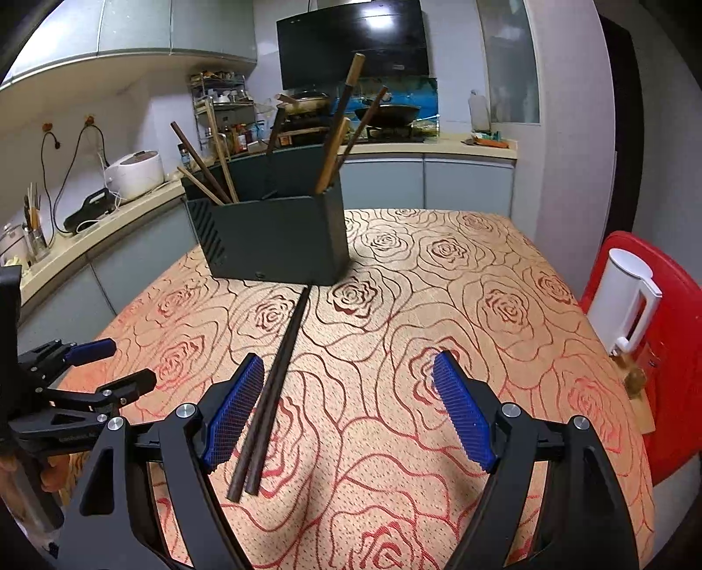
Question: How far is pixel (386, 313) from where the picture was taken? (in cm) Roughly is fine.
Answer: Close to 28 cm.

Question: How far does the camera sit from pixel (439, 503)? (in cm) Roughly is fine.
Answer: It's roughly 12 cm from the lens.

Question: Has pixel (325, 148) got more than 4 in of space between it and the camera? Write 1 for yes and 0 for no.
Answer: 1

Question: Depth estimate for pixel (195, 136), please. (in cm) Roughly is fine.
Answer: I'd estimate 116 cm.

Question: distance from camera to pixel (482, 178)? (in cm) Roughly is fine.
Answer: Maybe 93 cm.

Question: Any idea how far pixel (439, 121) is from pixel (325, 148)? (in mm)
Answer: Best guess: 1450 mm.

